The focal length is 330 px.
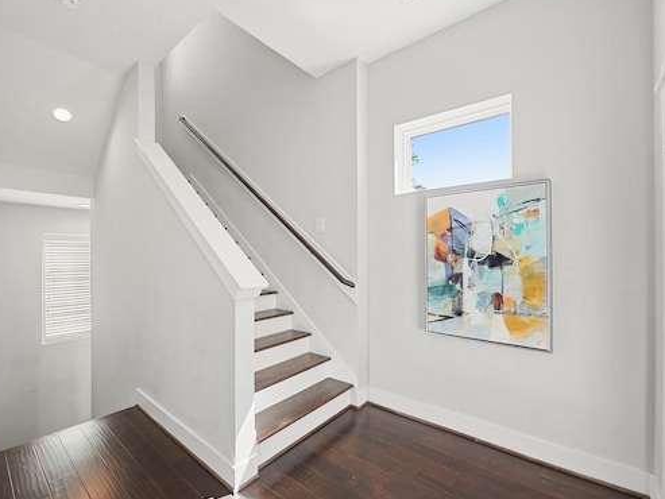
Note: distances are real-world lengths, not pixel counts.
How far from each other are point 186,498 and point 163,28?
115 inches

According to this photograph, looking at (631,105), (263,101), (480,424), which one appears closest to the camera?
(631,105)

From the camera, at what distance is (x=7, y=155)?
10.1ft

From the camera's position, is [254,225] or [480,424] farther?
[254,225]

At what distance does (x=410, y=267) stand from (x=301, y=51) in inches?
73.0

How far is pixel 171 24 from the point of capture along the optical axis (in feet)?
7.69

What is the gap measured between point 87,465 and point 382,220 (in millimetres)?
2376

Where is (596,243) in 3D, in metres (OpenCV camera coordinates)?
(1.42, -0.03, 1.67)

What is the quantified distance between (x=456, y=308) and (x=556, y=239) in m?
0.72

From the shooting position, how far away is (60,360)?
455 cm

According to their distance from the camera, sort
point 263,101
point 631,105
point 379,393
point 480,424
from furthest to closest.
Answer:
point 263,101 > point 379,393 > point 480,424 > point 631,105

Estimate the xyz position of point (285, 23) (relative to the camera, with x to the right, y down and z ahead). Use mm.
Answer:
(-312, -1537, 2244)

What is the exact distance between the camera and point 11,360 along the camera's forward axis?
4160 mm

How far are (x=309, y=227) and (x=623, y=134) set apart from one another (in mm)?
2188

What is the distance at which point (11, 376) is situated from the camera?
4150mm

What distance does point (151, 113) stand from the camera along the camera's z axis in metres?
2.82

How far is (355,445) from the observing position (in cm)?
208

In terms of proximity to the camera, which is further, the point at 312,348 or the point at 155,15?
the point at 312,348

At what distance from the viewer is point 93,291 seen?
3.57 meters

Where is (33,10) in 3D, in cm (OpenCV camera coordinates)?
(-191, -153, 219)

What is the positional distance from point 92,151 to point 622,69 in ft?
14.0

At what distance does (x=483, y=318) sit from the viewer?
2.03m

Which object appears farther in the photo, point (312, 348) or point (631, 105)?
point (312, 348)
